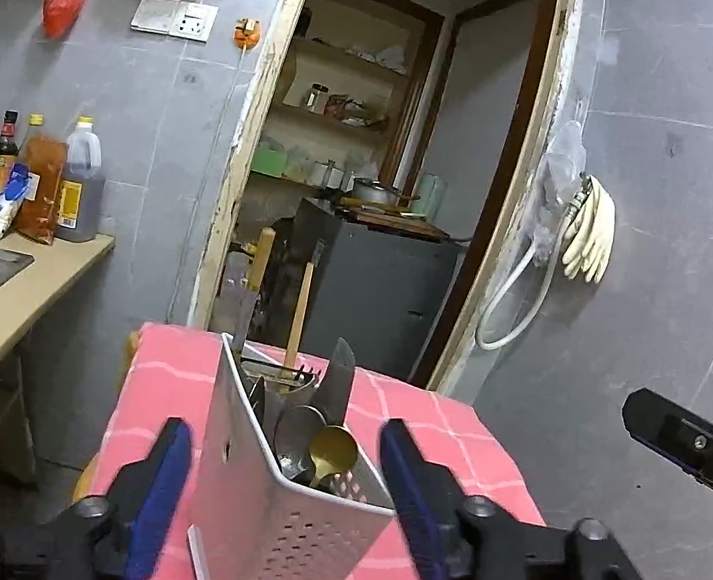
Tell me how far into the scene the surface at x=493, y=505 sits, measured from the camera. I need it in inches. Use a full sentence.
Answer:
The surface at x=493, y=505 is at a depth of 3.1 inches.
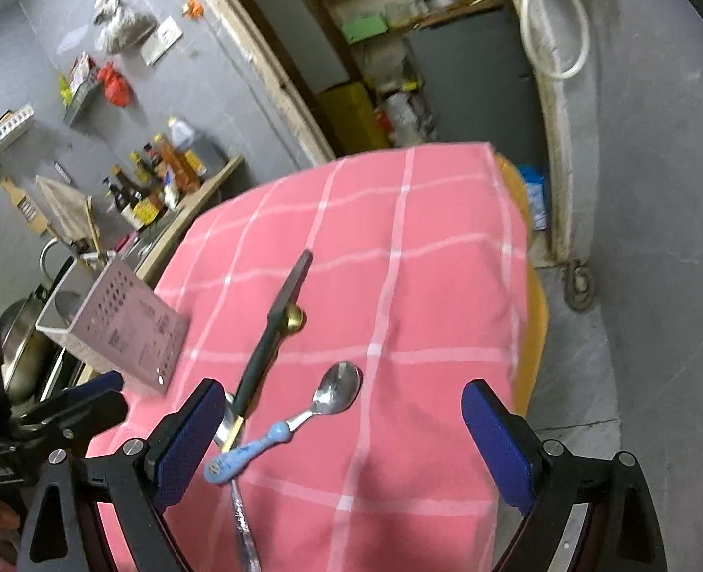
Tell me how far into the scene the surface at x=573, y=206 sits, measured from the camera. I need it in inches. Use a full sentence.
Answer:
The surface at x=573, y=206 is at a depth of 29.8 inches.
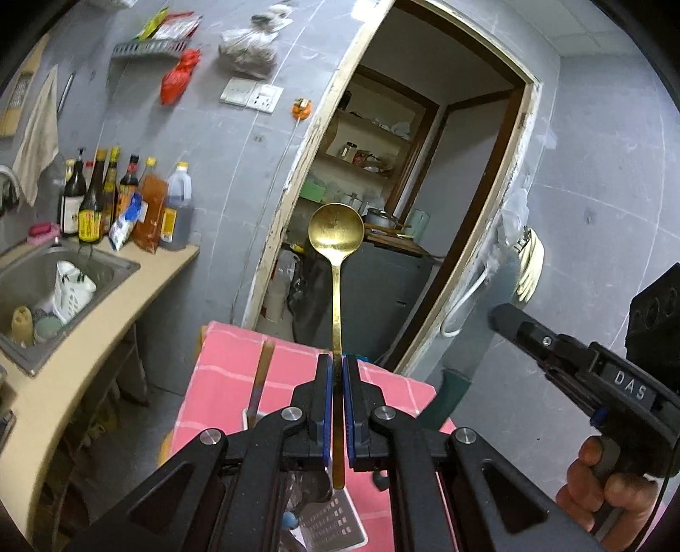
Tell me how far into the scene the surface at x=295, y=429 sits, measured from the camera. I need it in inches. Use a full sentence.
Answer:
The surface at x=295, y=429 is at a depth of 3.0 inches.
